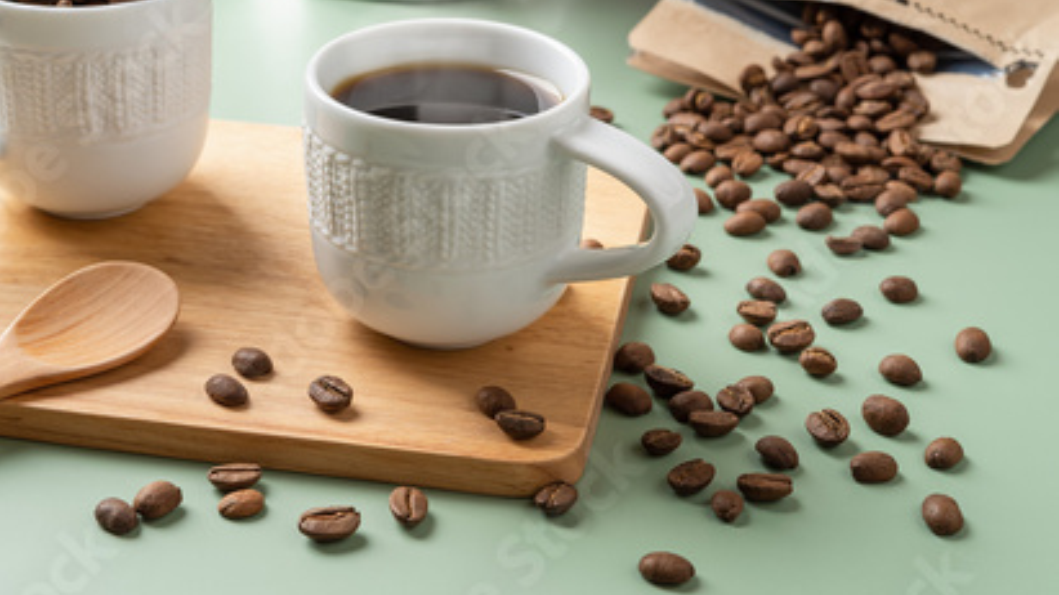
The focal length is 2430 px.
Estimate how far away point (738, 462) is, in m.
0.72
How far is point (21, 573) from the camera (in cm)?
67.5
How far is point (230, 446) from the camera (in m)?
0.71
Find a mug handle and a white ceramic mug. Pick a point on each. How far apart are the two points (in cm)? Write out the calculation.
Mug handle: pixel (642, 184), depth ≈ 70.1 cm
White ceramic mug: pixel (470, 189), depth ≈ 70.5 cm
Gap across the image ≈ 5.0 cm
Depth gap = 70.5 − 70.1 = 0.4 cm
Straight-line distance = √(gap across the image² + depth gap²) = √(5.0² + 0.4²) = 5.0 cm
